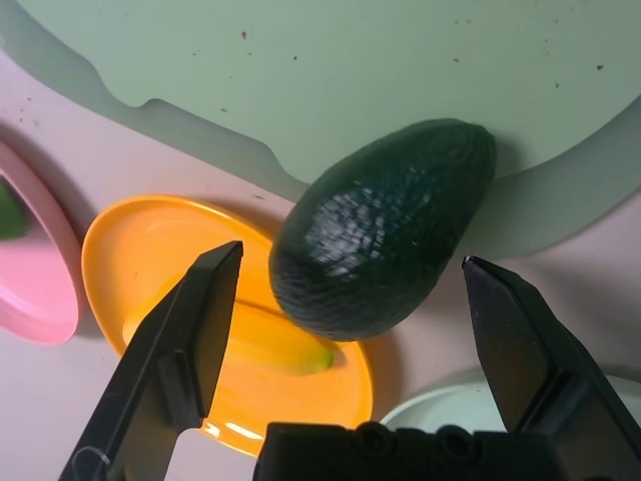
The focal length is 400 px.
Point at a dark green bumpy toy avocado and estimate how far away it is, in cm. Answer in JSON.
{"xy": [387, 226], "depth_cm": 12.0}
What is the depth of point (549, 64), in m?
0.121
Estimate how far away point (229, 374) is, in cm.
27.0
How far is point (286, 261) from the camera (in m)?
0.130
